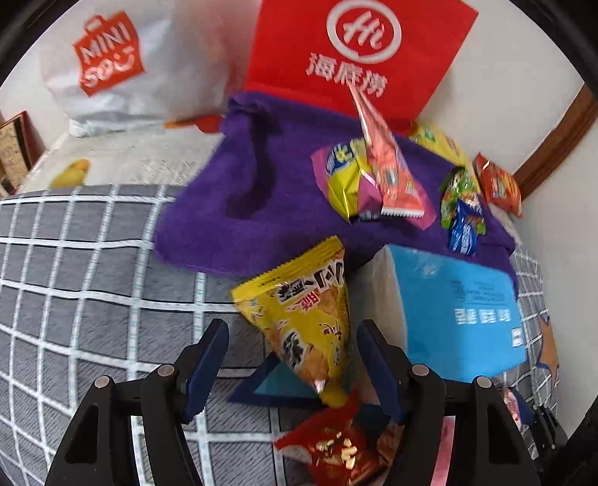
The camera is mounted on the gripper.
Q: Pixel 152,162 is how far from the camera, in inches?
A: 7.3 inches
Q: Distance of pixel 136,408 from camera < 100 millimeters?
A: Yes
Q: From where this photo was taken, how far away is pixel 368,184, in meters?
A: 0.158 meters
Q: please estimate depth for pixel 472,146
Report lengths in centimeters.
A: 39.4 centimeters
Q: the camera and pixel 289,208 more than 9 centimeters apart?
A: Yes
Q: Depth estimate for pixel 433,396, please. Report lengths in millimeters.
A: 55 millimeters
